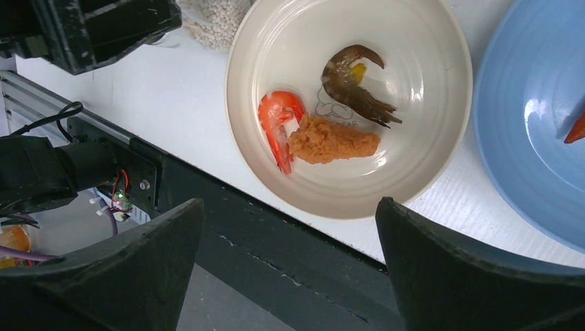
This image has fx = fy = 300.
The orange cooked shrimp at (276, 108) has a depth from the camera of 0.269m.
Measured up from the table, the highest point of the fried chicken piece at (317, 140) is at 0.042m.
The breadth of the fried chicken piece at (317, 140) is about 0.033m.
